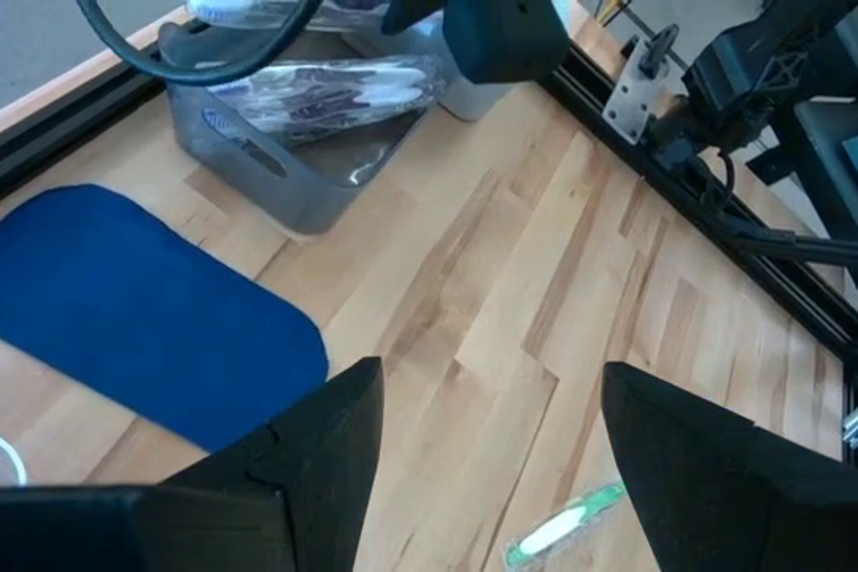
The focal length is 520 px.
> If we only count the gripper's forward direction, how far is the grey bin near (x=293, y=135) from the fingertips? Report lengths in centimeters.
Approximately 28.3 centimetres.
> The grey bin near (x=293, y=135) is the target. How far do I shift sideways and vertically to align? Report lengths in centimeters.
Roughly 12.1 centimetres to the left and 3.4 centimetres up.
